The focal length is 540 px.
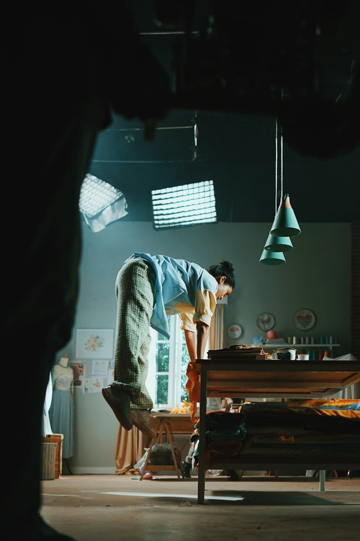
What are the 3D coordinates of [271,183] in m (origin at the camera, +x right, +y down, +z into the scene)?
(1.30, -1.24, 7.73)

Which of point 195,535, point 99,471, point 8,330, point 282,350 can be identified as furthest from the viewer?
point 99,471

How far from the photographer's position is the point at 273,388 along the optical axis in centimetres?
367

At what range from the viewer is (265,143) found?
683 cm

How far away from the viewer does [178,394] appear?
27.9 feet

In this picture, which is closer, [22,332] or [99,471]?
[22,332]

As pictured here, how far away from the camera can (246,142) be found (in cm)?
682

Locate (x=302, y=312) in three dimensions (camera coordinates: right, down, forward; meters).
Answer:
(1.93, 0.66, 8.60)

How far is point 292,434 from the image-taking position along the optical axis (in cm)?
272

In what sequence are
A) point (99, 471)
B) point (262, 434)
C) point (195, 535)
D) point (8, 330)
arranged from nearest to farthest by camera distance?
point (8, 330) < point (195, 535) < point (262, 434) < point (99, 471)

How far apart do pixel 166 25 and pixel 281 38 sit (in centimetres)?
24

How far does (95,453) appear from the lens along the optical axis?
8203mm

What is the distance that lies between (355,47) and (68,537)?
14.1ft

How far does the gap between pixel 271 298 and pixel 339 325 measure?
1136 mm

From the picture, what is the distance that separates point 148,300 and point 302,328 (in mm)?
5559

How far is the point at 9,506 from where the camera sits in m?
0.94

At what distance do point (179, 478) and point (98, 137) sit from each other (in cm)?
441

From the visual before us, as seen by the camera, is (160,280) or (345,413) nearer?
(345,413)

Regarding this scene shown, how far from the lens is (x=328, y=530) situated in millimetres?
1787

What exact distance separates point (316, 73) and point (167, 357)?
781 centimetres

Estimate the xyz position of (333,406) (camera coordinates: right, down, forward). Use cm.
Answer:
(85, 75, 302)

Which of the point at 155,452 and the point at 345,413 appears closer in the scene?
the point at 345,413

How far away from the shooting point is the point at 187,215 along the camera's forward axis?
28.4 feet
